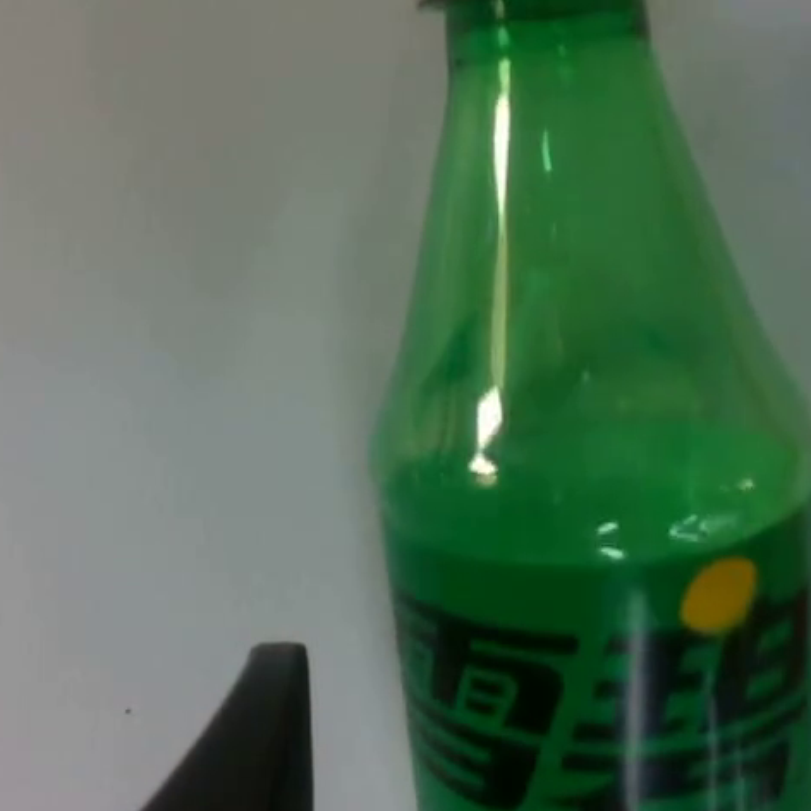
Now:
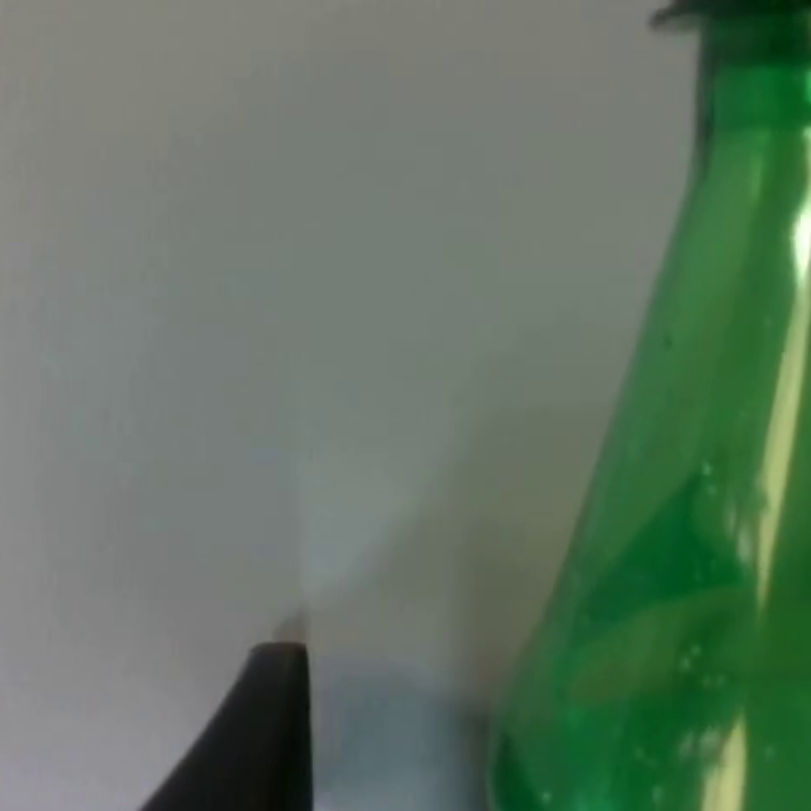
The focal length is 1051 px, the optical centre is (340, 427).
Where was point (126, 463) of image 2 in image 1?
[138, 306]
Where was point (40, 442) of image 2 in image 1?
[81, 295]
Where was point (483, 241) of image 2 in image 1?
[362, 144]
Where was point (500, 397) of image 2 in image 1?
[381, 248]
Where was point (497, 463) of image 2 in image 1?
[382, 292]
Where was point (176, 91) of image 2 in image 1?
[156, 56]
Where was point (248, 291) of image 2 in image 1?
[211, 186]
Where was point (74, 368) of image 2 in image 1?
[100, 244]
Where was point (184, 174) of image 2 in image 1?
[165, 110]
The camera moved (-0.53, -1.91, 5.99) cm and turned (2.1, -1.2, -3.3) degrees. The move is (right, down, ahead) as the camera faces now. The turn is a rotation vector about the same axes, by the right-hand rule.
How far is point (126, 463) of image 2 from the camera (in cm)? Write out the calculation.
Same point in image 1: (138, 306)
Lens distortion: small
Corrected for the turn = (138, 306) rotated by (-2.1, 1.2, 3.3) degrees = (168, 335)
Shift in y = 335 - 463 = -128 px
Pixels from centre = 335 - 427 = -92 px
Depth = (focal length * move down - pixels from centre * move ahead) / shift = (1051 * (-1.91) - (-92) * 5.99) / (-128) = (-2007.41 - (-551.08)) / (-128) = -1456.33 / (-128) = 11.4 cm
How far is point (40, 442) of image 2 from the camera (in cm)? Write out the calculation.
Same point in image 1: (81, 295)
Lens distortion: small
Corrected for the turn = (81, 295) rotated by (-2.1, 1.2, 3.3) degrees = (112, 321)
Shift in y = 321 - 442 = -121 px
Pixels from centre = 321 - 427 = -106 px
Depth = (focal length * move down - pixels from centre * move ahead) / shift = (1051 * (-1.91) - (-106) * 5.99) / (-121) = (-2007.41 - (-634.94)) / (-121) = -1372.47 / (-121) = 11.3 cm
